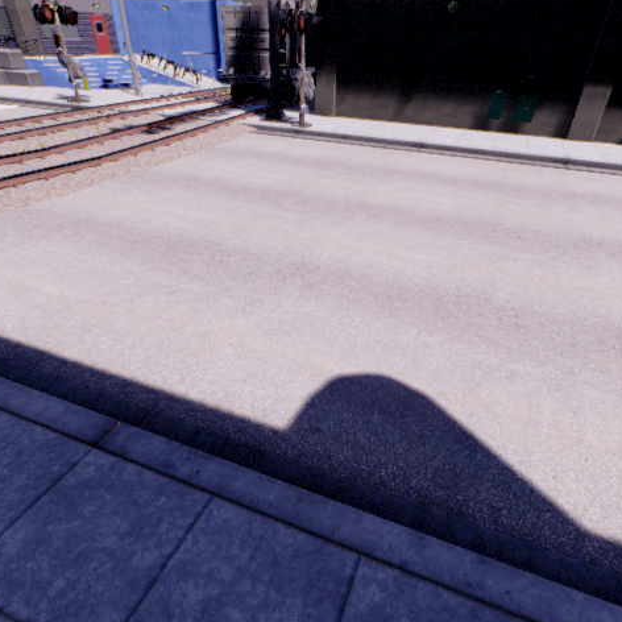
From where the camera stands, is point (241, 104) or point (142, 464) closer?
point (142, 464)

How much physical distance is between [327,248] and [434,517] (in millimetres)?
5726

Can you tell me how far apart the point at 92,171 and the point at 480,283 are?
10695mm

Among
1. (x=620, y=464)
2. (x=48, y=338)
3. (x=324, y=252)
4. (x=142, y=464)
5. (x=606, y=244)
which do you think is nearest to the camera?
(x=142, y=464)

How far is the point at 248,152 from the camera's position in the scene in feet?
49.7

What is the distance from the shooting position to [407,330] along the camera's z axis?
594 cm

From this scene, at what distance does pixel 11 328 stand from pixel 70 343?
97 centimetres

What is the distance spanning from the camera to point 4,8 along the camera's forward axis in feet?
92.5

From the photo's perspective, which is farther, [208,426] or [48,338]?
[48,338]

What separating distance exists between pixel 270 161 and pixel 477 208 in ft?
22.6

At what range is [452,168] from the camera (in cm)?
1407

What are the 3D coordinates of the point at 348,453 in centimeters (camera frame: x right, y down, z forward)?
(37, 142, 407)

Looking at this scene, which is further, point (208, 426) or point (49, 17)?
point (49, 17)

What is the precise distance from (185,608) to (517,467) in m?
3.14

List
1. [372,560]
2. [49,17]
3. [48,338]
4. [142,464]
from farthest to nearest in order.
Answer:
1. [49,17]
2. [48,338]
3. [142,464]
4. [372,560]

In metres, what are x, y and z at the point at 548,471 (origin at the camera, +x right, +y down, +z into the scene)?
(2.30, 1.55, 3.93)

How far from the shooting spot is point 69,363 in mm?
5182

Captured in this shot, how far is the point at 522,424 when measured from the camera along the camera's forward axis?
14.6 feet

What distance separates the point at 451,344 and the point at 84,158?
12.7 m

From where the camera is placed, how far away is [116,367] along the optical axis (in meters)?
5.13

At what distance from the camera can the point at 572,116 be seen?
16989 mm

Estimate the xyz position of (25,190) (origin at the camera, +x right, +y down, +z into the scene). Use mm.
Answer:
(-6816, -2848, 10459)

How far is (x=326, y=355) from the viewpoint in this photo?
5416 mm
